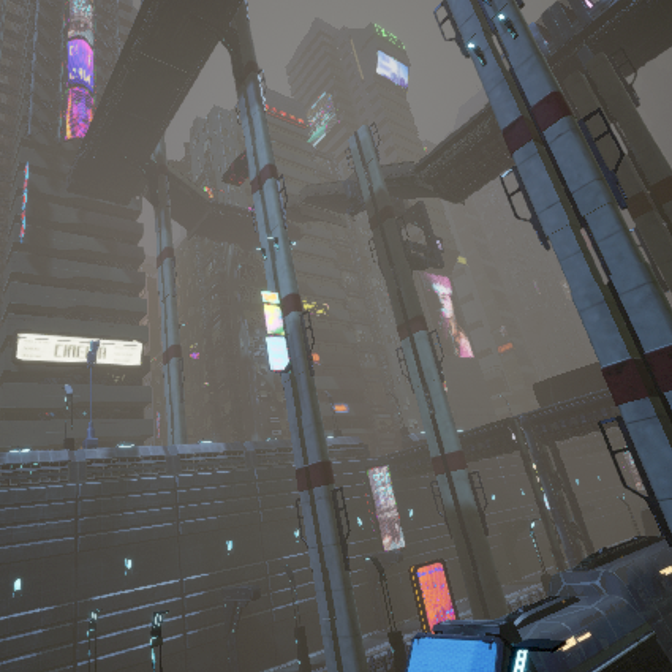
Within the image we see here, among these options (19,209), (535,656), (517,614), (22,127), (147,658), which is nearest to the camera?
(517,614)

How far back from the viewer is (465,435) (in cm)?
3974

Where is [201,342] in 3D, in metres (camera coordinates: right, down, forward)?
(-17.01, 0.63, 62.11)

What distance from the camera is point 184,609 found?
30.2 metres

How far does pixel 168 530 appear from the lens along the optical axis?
31127 mm

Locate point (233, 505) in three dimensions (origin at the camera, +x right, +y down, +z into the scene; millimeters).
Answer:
(-7116, 11333, 34507)

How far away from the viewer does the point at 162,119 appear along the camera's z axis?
41.4m

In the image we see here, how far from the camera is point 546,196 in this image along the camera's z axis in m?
17.0

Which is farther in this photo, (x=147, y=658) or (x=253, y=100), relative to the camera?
(x=253, y=100)

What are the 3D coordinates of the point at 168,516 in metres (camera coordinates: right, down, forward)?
(-10.56, 11.11, 31.43)

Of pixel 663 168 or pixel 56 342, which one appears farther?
pixel 56 342

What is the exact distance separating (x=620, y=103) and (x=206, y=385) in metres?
48.5

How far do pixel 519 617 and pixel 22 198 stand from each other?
48994mm

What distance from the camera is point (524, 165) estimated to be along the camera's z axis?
57.8 ft

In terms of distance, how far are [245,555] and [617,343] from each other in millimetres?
27529

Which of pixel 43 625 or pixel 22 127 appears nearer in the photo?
pixel 43 625

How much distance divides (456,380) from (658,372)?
206 ft

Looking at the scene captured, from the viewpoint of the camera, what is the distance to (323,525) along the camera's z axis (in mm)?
23966

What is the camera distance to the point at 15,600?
25192 millimetres

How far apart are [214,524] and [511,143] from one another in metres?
28.1

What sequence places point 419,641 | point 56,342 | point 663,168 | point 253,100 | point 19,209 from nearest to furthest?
point 419,641, point 663,168, point 253,100, point 56,342, point 19,209

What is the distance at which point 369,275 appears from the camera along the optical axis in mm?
75014

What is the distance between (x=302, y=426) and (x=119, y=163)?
33.9m
